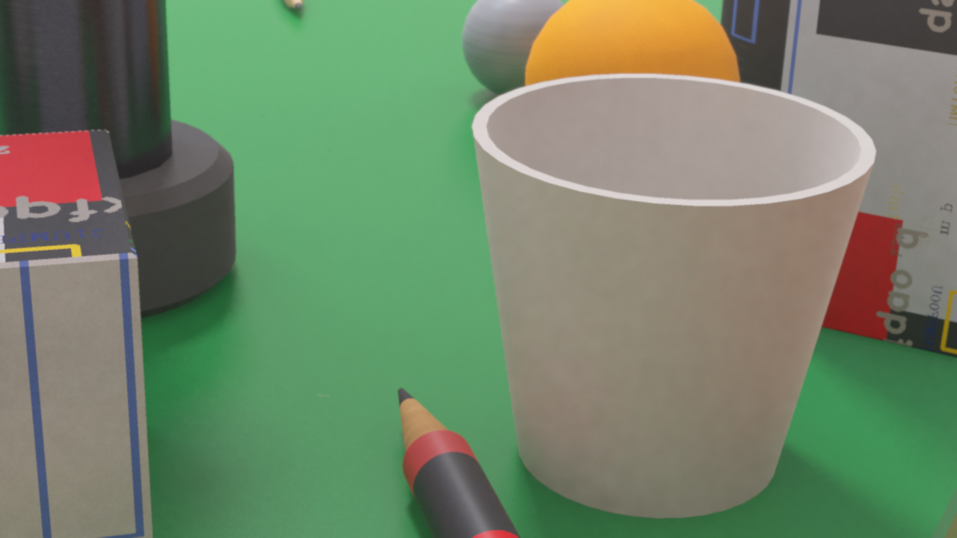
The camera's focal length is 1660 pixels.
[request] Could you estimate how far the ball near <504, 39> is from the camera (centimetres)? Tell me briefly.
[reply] Estimated at 60.1 centimetres.
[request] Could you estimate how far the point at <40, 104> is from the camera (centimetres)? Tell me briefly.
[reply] Estimated at 42.6 centimetres.
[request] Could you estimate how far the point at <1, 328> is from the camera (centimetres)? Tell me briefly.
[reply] Estimated at 30.0 centimetres.
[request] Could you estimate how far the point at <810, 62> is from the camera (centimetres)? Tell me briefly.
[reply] Estimated at 42.4 centimetres.
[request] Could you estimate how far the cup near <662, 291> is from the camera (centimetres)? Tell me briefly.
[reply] Estimated at 32.7 centimetres.
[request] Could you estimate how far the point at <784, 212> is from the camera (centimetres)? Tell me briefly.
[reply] Estimated at 32.1 centimetres.
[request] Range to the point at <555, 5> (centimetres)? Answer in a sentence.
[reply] The point at <555, 5> sits about 60.9 centimetres away.
